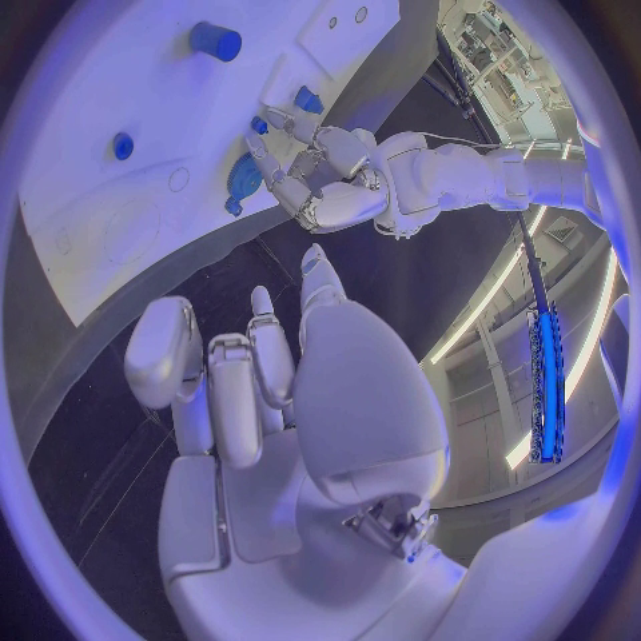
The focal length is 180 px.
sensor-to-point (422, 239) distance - 29in
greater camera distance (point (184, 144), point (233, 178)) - point (233, 178)
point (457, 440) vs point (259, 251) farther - point (457, 440)
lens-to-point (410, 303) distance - 35in
